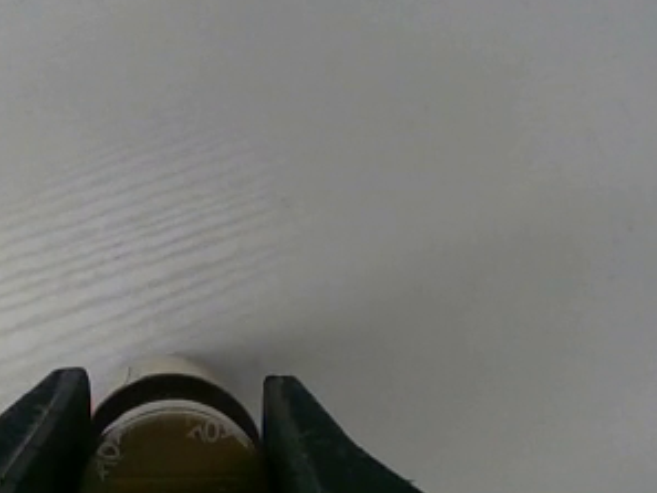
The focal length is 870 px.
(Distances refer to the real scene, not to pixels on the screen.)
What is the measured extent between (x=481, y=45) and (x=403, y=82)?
29 millimetres

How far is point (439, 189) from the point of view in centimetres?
29.0

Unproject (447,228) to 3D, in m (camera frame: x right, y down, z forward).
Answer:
(0.038, -0.005, 0.290)

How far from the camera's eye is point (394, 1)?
0.963 feet

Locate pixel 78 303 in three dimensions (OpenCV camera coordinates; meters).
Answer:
(-0.080, 0.018, 0.268)

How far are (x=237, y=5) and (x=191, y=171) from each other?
57mm

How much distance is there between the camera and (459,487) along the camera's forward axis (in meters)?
0.283

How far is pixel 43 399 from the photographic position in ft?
0.407

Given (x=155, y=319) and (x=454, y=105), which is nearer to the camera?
(x=155, y=319)

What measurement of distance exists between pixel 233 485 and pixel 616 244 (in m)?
0.213

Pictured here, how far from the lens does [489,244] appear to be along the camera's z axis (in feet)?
0.956

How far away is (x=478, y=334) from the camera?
28.8 cm

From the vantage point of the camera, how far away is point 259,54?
28.5 cm

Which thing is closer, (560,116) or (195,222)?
(195,222)

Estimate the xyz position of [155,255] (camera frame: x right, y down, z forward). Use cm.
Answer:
(-5.5, 0.3, 27.4)

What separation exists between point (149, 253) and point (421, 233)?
88 millimetres

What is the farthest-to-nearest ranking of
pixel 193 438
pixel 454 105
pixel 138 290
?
pixel 454 105, pixel 138 290, pixel 193 438

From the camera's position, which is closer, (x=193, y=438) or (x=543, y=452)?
(x=193, y=438)

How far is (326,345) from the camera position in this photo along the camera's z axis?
0.280 meters

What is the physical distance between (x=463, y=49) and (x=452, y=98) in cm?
1.7

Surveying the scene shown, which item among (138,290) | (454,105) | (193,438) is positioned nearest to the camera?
(193,438)

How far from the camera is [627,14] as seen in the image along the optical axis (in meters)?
0.306

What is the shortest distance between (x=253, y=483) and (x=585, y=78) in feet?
0.736
